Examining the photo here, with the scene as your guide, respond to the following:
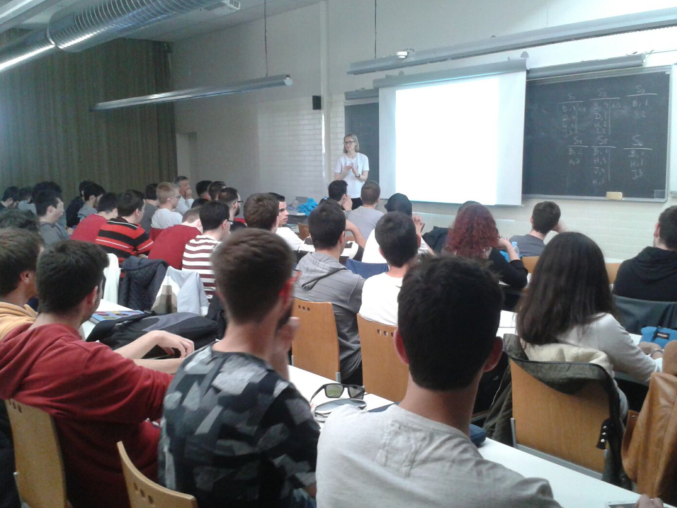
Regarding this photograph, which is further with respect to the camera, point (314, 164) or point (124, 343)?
point (314, 164)

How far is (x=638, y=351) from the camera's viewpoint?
2087 mm

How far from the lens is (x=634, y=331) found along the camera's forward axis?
2.92 metres

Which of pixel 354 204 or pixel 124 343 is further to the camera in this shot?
pixel 354 204

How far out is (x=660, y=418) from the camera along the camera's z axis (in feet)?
5.10

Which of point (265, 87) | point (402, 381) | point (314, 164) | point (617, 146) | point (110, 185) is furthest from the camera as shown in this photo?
point (110, 185)

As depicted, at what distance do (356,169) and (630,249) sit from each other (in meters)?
3.49

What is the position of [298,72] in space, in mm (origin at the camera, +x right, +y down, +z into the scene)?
(-583, -2635, 8885)

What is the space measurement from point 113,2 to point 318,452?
5240 mm

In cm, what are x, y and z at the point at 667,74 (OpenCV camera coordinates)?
(275, -150, 501)

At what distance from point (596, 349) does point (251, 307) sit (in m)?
1.25

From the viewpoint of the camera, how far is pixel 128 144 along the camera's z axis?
11.2 meters

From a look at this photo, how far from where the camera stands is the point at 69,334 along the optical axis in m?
1.74

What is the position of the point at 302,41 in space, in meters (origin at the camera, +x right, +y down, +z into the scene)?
(-0.51, -3.03, 8.72)

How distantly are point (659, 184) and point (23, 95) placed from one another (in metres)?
9.48

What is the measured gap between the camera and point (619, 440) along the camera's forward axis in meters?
1.88

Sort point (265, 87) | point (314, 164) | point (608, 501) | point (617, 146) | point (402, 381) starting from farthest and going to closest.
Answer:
point (314, 164) → point (265, 87) → point (617, 146) → point (402, 381) → point (608, 501)

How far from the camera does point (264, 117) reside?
964 centimetres

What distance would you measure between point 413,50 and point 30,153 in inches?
268

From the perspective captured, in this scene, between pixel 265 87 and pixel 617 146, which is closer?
pixel 617 146

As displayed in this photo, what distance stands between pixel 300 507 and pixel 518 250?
3247 millimetres

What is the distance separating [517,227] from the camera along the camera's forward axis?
630 cm

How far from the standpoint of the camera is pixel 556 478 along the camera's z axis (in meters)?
1.52
